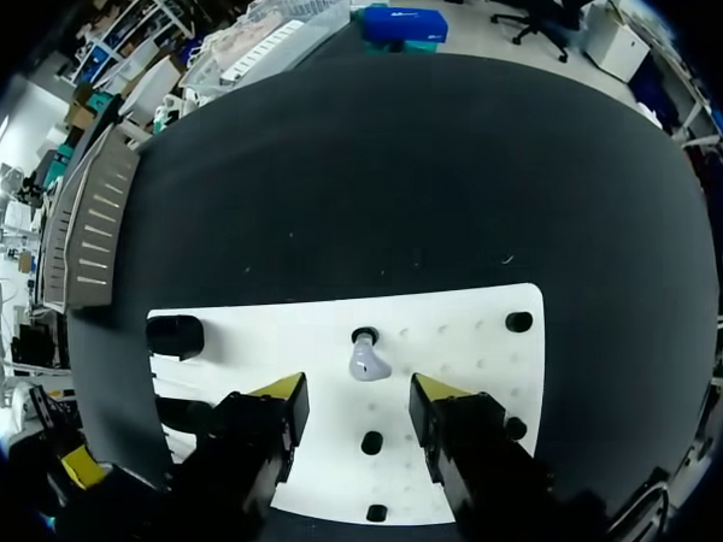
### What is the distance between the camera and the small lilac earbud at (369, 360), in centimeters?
The small lilac earbud at (369, 360) sits about 9.7cm away.

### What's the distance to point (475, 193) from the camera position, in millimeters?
Point (475, 193) sits about 139mm away.

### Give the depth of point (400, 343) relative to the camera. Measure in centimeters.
Point (400, 343) sits about 12.6cm away.

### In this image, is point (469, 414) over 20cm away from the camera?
no

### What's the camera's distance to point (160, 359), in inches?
It's roughly 6.2in from the lens.

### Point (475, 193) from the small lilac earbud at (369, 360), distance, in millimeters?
approx 115mm

